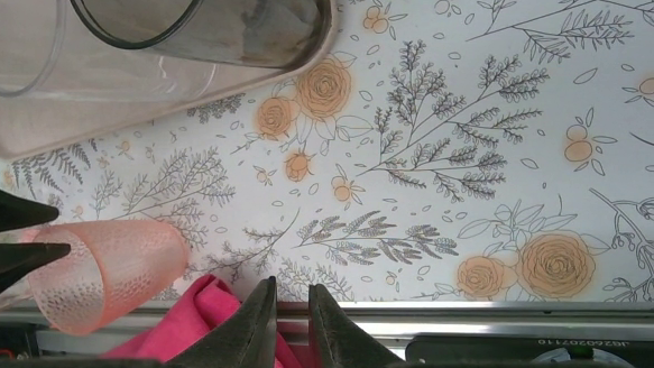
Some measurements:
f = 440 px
- end effector approach offset of the black plate @ (531, 349): 4 cm
- the metal rail @ (463, 324) distance along gripper axis: 6 cm
- side offset from the jaws to the metal rail @ (463, 324): right: 11 cm
- the black plate @ (531, 349) lateral offset from the jaws: right: 14 cm
